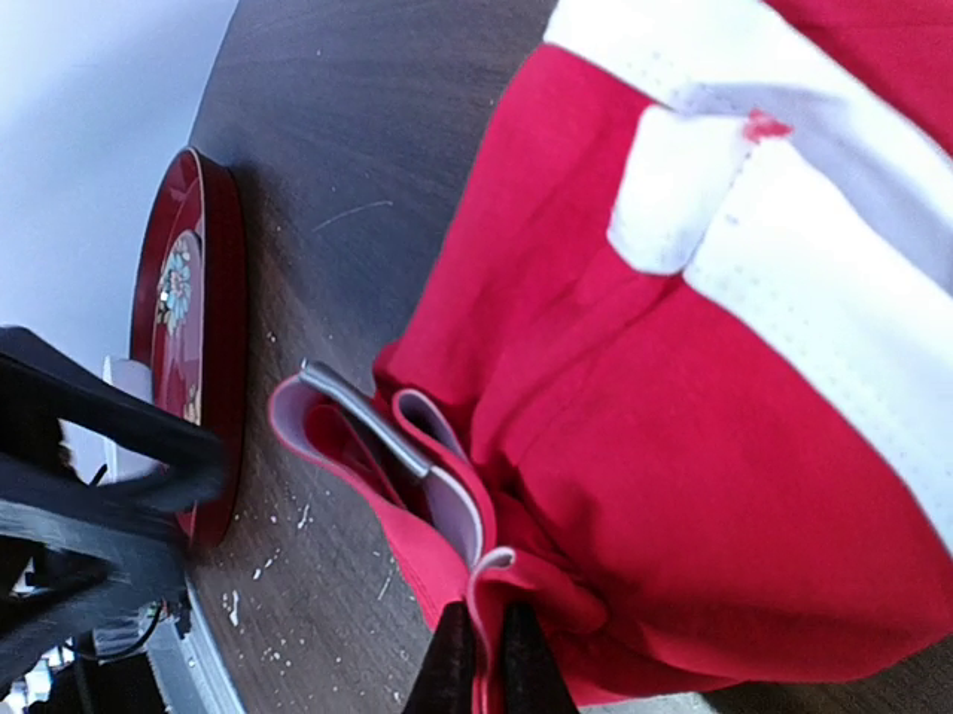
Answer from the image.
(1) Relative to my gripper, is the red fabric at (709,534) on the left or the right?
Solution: Right
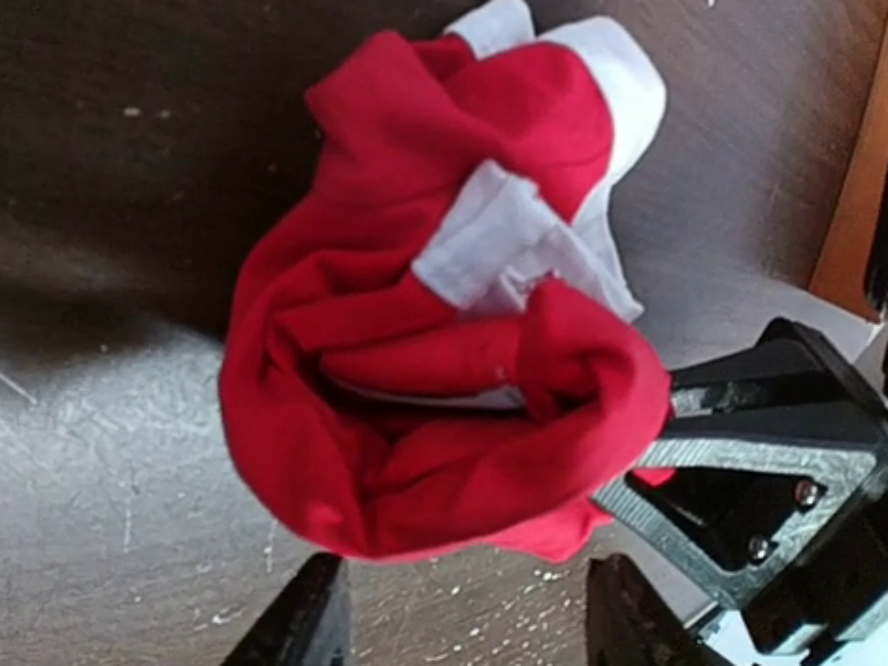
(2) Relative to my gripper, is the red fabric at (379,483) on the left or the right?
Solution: Left
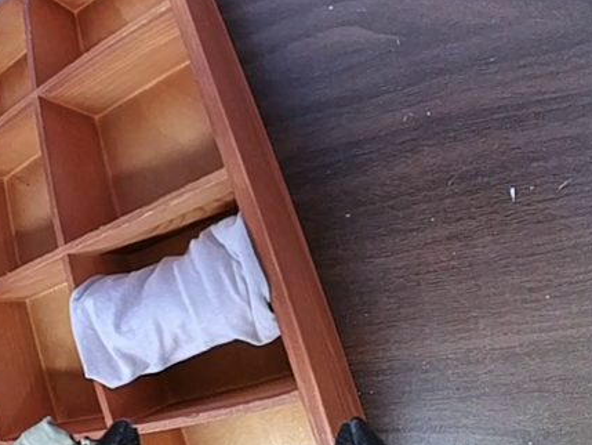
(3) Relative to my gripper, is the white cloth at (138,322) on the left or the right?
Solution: Left
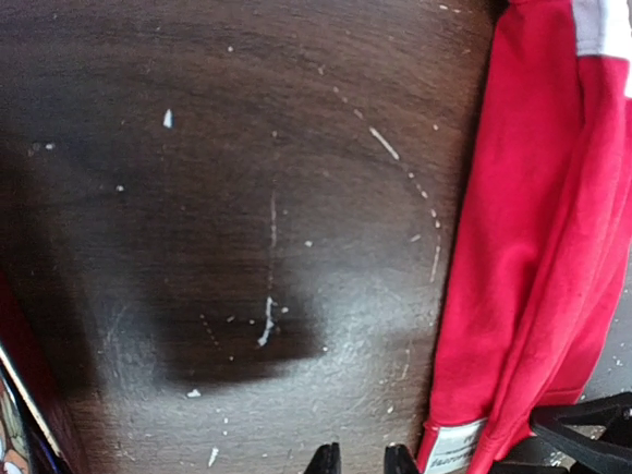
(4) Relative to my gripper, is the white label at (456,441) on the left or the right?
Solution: Right
